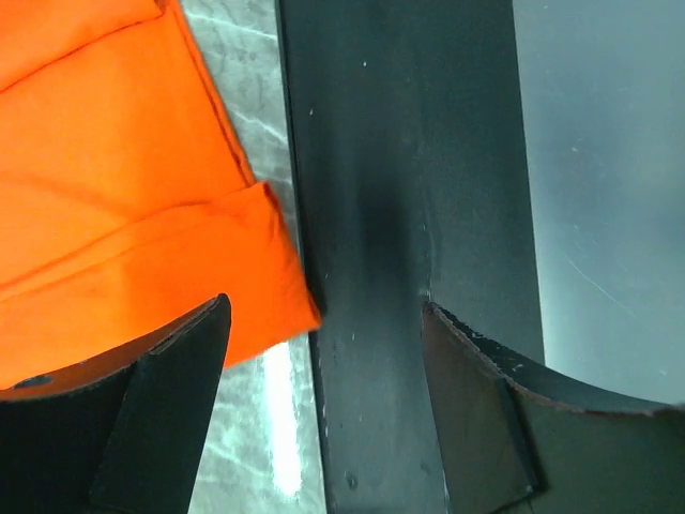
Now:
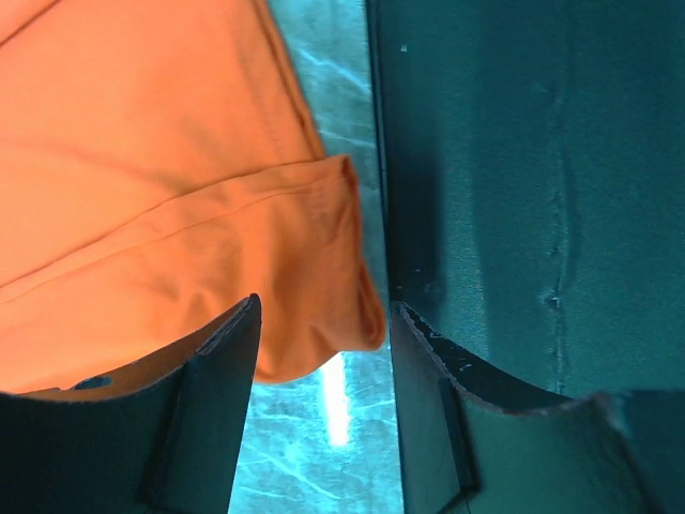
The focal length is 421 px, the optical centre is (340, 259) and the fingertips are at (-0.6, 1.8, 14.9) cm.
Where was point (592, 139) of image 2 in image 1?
[444, 177]
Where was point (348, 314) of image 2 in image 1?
[285, 310]
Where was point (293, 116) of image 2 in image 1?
[230, 155]
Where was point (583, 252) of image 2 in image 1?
[445, 257]
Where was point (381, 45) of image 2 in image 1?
[294, 109]
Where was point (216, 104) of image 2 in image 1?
[170, 148]
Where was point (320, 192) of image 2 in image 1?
[252, 211]
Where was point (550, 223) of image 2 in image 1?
[420, 237]
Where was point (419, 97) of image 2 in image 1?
[322, 147]
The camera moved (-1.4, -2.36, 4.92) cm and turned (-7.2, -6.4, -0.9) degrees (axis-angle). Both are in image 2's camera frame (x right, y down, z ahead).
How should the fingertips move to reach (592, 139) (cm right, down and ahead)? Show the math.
In image 1: (444, 177)
Lens distortion: small
Corrected for the turn = (444, 177) rotated by (7.2, 6.4, 0.9) degrees = (502, 118)
Shift in x = 502 − 592 = -90 px
Pixels from centre = 502 − 340 = 162 px
Depth = (focal length × move right − pixels from centre × move ahead) / shift = (421 × (-1.4) − 162 × 4.92) / (-90) = (-589.4 − 797.04) / (-90) = -1386.44 / (-90) = 15.4 cm
Right of the camera = (x − centre x) × depth / focal length = (592 − 340) × 15.4 / 421 = 9.2 cm
Down from the camera = (y − centre y) × depth / focal length = (139 − 259) × 15.4 / 421 = -4.4 cm
From the fingertips = (right, down, depth) − fingertips = (9.2, -4.4, 15.4) − (-0.6, 1.8, 14.9) = (9.8, -6.2, 0.5) cm
Between the fingers? no
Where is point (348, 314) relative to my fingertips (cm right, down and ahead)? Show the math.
In image 1: (285, 310)
Lens distortion: small
Corrected for the turn = (285, 310) rotated by (7.2, 6.4, 0.9) degrees = (332, 256)
Shift in y = 256 − 314 = -58 px
Pixels from centre = 256 − 259 = -3 px
Depth = (focal length × move down − pixels from centre × move ahead) / shift = (421 × (-2.36) − (-3) × 4.92) / (-58) = (-993.56 − (-14.76)) / (-58) = -978.8 / (-58) = 16.9 cm
Right of the camera = (x − centre x) × depth / focal length = (348 − 340) × 16.9 / 421 = 0.3 cm
Down from the camera = (y − centre y) × depth / focal length = (314 − 259) × 16.9 / 421 = 2.2 cm
From the fingertips = (right, down, depth) − fingertips = (0.3, 2.2, 16.9) − (-0.6, 1.8, 14.9) = (0.9, 0.4, 2.0) cm
Between the fingers? maybe
